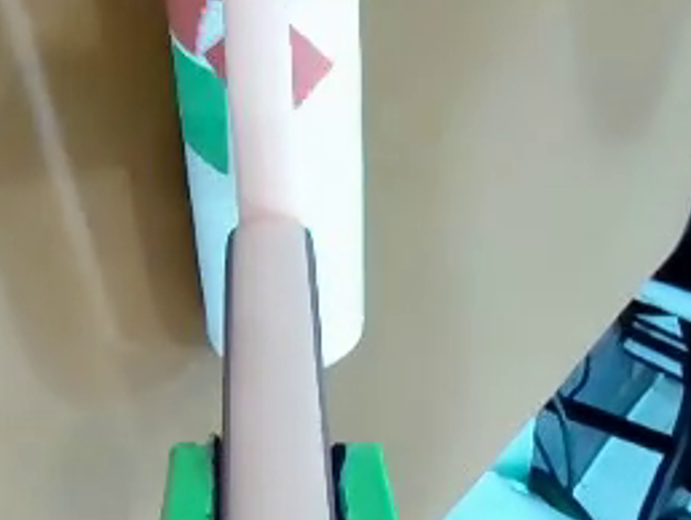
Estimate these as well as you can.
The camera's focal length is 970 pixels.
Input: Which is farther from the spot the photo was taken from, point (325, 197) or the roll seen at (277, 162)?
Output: Point (325, 197)
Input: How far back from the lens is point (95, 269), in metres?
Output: 0.222 m
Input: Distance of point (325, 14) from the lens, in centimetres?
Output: 19.0 cm
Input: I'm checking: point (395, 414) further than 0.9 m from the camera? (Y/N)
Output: N
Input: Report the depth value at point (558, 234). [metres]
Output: 0.447 m
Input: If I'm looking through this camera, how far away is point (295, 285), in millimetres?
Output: 162 mm
